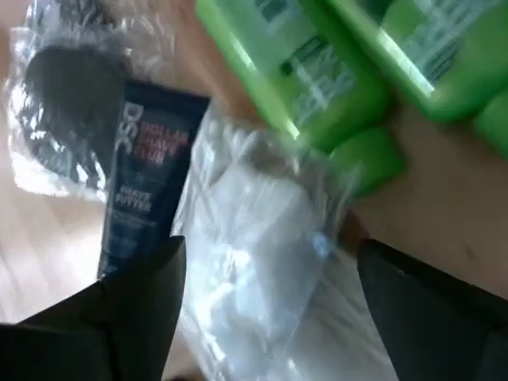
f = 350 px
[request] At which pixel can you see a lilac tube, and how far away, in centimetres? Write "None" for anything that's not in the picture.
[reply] None
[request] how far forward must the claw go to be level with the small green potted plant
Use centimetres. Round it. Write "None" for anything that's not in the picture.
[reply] None
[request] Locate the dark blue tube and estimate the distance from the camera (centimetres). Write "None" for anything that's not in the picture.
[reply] x=144, y=163, 17 cm
